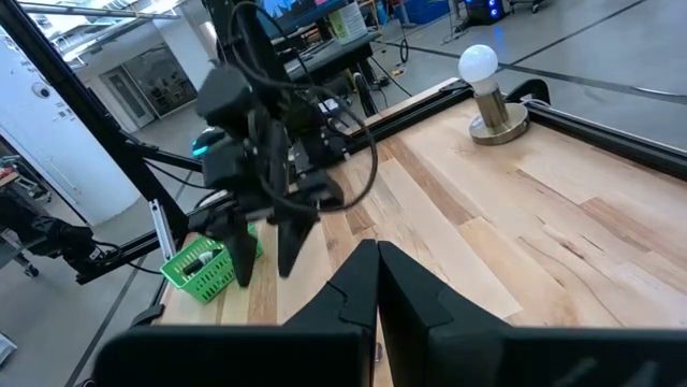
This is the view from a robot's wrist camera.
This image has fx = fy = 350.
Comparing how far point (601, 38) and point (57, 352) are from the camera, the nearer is point (57, 352).
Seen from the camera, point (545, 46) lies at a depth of 3.1 metres.
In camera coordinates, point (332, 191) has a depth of 0.4 metres.
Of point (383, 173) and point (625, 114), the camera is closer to point (383, 173).
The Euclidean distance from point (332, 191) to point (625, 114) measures 2.2 metres.
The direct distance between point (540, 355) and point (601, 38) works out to 3.7 metres.
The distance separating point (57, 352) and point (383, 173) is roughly 2.8 metres.
